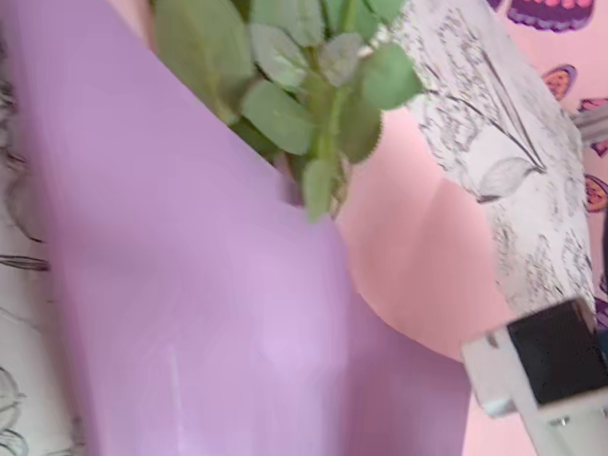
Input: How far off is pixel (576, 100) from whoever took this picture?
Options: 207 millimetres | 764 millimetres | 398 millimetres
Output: 764 millimetres
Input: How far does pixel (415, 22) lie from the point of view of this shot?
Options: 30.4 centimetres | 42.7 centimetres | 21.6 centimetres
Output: 42.7 centimetres
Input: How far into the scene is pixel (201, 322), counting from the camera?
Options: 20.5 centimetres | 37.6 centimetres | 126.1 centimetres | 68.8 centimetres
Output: 20.5 centimetres
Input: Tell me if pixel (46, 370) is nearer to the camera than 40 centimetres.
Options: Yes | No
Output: Yes
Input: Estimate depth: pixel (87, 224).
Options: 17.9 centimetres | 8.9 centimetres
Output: 17.9 centimetres
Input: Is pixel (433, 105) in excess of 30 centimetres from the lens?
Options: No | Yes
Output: Yes
